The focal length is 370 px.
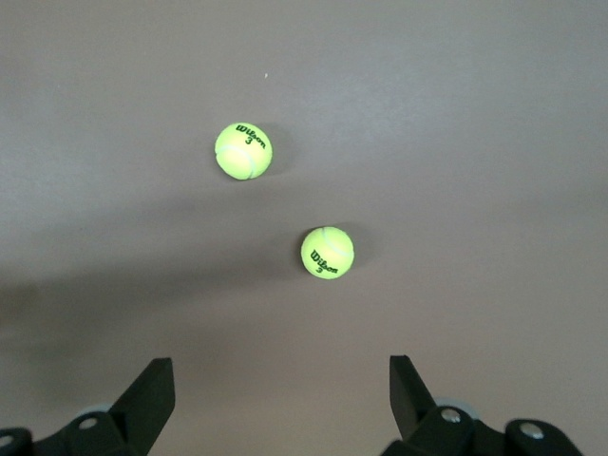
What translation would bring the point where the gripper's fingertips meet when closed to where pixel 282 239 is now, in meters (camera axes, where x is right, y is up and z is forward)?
(-0.022, 0.046, 0.344)

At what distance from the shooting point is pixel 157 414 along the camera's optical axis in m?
0.132

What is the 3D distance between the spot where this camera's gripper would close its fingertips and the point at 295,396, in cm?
44.0

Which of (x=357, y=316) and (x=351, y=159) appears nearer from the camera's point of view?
(x=351, y=159)

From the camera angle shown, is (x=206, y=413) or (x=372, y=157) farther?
(x=206, y=413)

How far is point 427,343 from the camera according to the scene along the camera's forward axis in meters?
0.543

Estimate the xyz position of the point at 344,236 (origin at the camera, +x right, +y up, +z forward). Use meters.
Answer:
(0.049, -0.008, 0.470)

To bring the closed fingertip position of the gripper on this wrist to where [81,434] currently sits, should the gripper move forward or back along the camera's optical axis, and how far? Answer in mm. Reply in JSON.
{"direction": "back", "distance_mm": 65}

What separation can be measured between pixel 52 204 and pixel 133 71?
21.0 cm

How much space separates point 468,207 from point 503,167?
0.225 ft

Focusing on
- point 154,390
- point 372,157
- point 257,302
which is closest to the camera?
point 154,390

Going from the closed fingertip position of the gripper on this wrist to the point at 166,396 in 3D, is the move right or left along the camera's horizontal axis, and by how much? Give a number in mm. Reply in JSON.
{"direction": "left", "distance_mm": 44}

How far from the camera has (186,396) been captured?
556 mm

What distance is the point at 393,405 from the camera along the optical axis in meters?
0.142

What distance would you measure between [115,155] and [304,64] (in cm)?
27.4

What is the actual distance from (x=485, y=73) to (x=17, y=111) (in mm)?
604

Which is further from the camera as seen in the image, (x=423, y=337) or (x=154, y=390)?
(x=423, y=337)

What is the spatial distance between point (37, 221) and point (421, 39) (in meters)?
0.562

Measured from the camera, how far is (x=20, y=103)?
46.7 cm

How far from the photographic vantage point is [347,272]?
0.519m

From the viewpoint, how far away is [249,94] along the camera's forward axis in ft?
1.540

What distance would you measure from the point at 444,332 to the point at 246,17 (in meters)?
0.505

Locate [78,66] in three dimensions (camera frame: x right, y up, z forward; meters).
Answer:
(-0.288, 0.207, 0.460)

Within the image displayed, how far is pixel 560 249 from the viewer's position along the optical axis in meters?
0.515

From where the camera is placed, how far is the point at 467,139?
1.586ft

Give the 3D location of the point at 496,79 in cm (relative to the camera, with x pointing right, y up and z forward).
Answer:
(24.4, 19.3, 46.8)

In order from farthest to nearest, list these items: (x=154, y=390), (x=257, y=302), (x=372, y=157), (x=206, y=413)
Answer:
1. (x=206, y=413)
2. (x=257, y=302)
3. (x=372, y=157)
4. (x=154, y=390)
